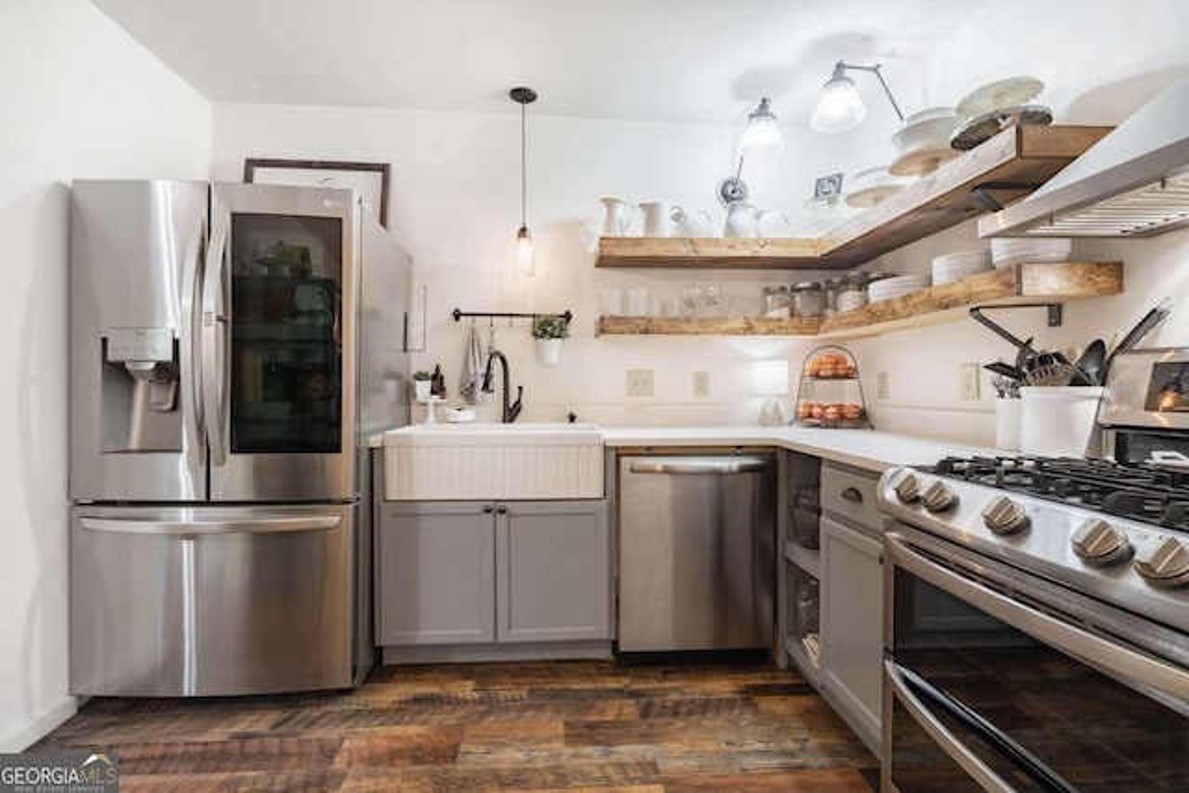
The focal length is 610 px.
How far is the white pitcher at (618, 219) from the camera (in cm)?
264.3
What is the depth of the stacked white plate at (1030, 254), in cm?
155.9
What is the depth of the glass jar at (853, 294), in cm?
258.4
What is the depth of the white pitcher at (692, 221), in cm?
265.4
